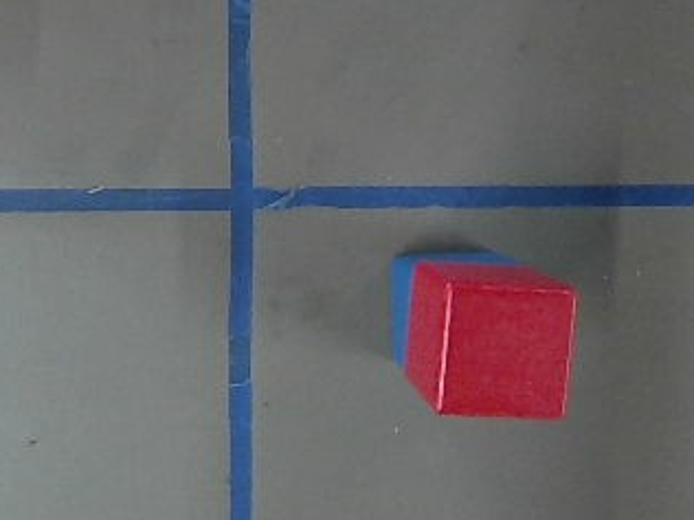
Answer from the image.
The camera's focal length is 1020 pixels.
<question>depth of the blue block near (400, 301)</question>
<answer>Around 44.2 cm.</answer>
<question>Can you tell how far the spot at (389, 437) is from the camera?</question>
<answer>Around 47.3 cm.</answer>
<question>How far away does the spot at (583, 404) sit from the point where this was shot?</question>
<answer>Around 48.7 cm.</answer>
